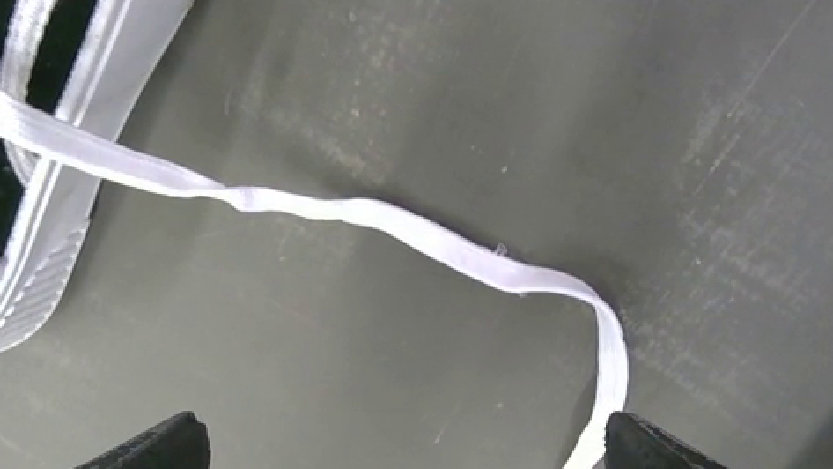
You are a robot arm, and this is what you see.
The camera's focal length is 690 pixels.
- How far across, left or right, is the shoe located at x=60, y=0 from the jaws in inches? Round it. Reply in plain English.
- 3 in to the left, approximately.
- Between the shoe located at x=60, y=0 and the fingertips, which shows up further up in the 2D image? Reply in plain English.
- In the 2D image, the shoe located at x=60, y=0 appears further up.
